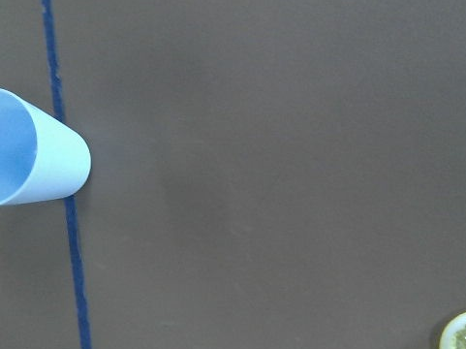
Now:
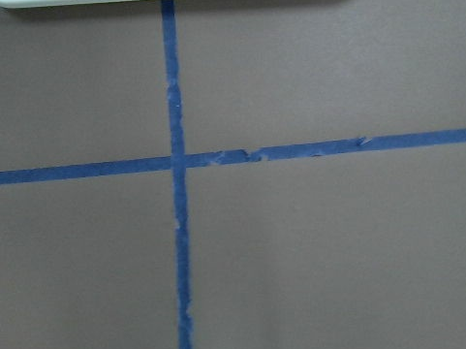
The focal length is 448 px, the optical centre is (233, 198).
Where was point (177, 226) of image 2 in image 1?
[44, 10]
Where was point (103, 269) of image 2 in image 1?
out of view
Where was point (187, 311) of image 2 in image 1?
[56, 74]
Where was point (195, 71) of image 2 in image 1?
out of view
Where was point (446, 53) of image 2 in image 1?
out of view
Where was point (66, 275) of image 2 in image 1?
out of view
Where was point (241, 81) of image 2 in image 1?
out of view
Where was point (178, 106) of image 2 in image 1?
out of view
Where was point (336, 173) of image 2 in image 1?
out of view
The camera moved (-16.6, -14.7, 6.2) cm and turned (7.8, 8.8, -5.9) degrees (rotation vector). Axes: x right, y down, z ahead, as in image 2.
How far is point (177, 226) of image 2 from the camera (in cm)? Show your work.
In image 1: (44, 10)
Lens distortion: small
Corrected for the turn = (44, 10) rotated by (-7.8, -8.8, 5.9) degrees = (-12, 45)
Shift in x = -12 - 177 = -189 px
Pixels from centre = -12 - 233 = -245 px
Depth = (focal length × move right - pixels from centre × move ahead) / shift = (448 × (-16.6) - (-245) × 6.2) / (-189) = (-7436.8 - (-1519)) / (-189) = -5917.8 / (-189) = 31.3 cm
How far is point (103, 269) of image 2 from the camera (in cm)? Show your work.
In image 1: out of view, so can't triangulate
Depth by eye ≈ 30.7 cm
